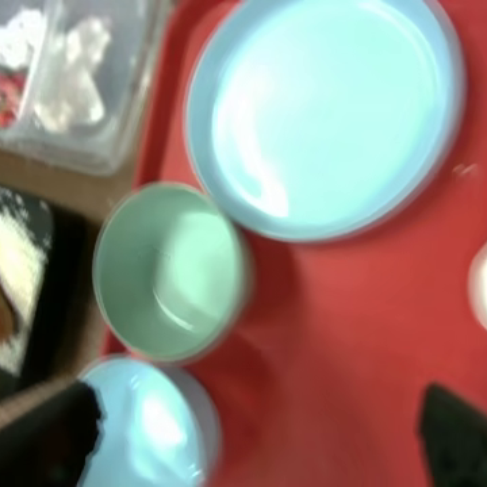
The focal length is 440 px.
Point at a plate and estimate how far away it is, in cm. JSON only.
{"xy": [325, 100], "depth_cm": 30.6}
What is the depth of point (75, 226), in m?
0.375
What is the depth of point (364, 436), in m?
0.281
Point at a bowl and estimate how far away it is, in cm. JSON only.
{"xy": [169, 261], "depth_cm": 34.7}
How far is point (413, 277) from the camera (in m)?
0.275
